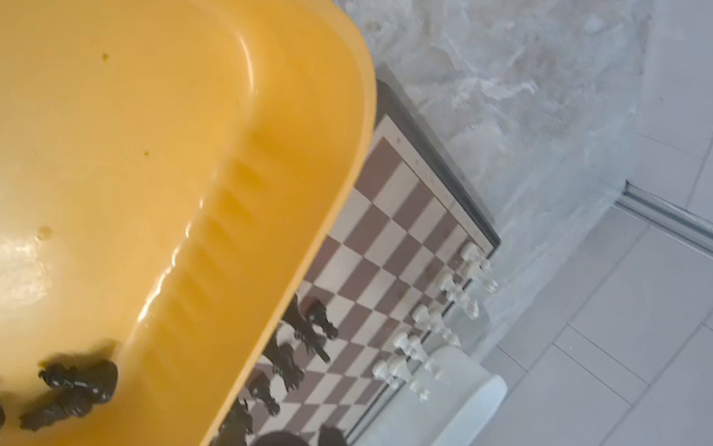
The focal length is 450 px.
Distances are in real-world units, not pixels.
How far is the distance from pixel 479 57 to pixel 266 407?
277 mm

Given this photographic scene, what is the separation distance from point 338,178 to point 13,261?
5.33 inches

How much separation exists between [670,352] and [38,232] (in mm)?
854

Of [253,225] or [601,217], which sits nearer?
[253,225]

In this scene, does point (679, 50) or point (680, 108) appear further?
point (680, 108)

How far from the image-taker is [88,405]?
21.6 centimetres

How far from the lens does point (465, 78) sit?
32.8 centimetres

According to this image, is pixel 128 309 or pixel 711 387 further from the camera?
pixel 711 387

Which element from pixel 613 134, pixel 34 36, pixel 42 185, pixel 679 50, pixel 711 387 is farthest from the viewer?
pixel 711 387

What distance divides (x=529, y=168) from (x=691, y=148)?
0.321 m

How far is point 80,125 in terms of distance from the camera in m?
0.154

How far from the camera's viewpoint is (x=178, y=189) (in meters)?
0.203

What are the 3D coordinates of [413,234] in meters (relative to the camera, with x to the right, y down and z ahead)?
(0.039, 0.008, 0.357)

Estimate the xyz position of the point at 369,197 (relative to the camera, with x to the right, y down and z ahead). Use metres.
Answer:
(0.005, -0.015, 0.291)

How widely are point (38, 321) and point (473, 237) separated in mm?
356

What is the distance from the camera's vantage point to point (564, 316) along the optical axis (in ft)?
2.728

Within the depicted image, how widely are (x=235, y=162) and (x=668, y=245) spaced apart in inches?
31.99

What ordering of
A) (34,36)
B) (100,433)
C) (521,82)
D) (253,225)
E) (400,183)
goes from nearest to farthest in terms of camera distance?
(34,36) → (253,225) → (100,433) → (400,183) → (521,82)

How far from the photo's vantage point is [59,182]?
0.159 meters

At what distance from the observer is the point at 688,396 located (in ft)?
2.466

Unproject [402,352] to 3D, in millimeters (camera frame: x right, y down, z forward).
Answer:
(40, 120, 480)

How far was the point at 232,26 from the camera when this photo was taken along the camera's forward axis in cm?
17.7

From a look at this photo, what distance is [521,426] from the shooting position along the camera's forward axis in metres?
0.799
